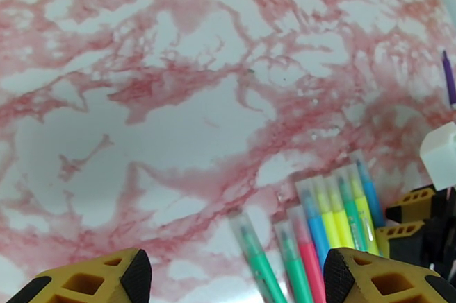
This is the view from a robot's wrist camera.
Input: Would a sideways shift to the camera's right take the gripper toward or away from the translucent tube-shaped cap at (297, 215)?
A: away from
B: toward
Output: B
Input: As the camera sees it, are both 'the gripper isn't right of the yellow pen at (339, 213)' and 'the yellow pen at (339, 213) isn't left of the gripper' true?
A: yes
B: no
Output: A
